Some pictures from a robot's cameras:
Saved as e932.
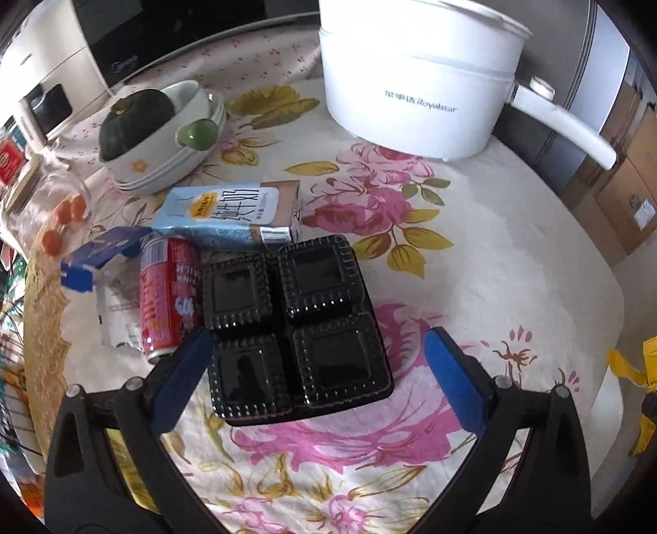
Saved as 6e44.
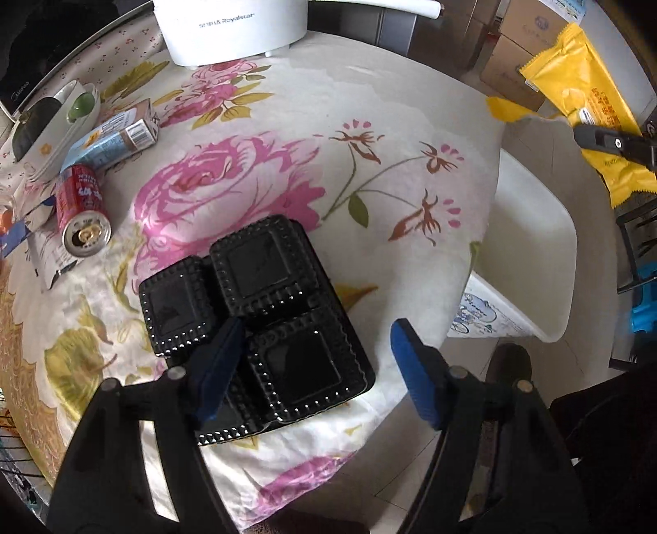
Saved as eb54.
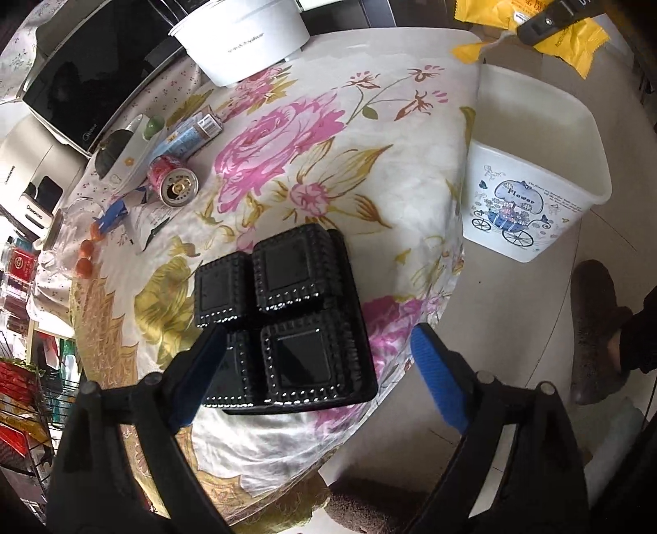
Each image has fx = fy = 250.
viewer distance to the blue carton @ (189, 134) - 27.9 cm.
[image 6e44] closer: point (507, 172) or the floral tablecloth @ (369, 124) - The floral tablecloth @ (369, 124).
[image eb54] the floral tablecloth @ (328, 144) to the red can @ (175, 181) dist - 17.3 cm.
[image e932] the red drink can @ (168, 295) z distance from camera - 13.8 cm.
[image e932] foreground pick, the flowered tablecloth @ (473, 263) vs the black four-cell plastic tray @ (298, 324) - The black four-cell plastic tray.
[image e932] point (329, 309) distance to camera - 14.2 cm.
